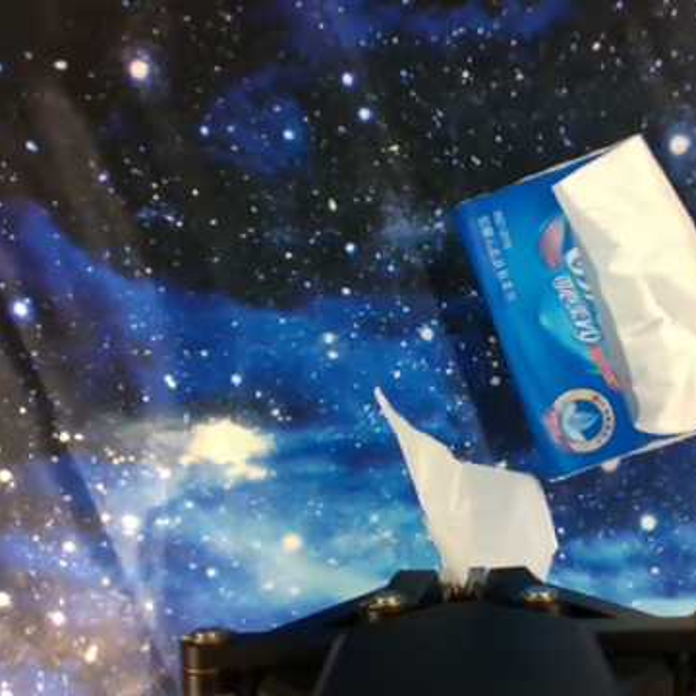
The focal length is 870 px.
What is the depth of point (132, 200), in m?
0.44
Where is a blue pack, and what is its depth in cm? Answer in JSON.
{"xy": [511, 223], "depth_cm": 39.3}
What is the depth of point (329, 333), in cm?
44.9
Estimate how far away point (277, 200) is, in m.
0.44
